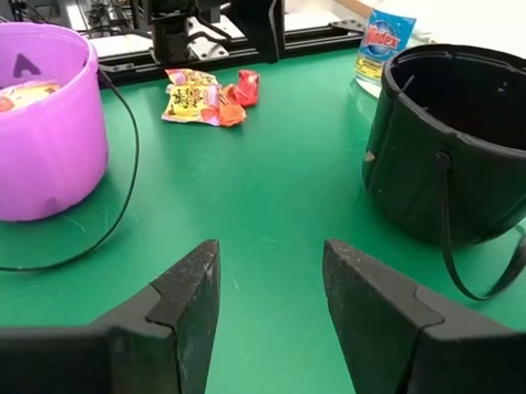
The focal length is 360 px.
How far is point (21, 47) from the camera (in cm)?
36.9
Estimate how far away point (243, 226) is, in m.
0.361
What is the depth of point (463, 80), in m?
0.370
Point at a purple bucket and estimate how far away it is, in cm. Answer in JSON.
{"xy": [18, 161], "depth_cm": 27.9}
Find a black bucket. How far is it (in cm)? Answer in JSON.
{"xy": [480, 142], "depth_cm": 24.6}
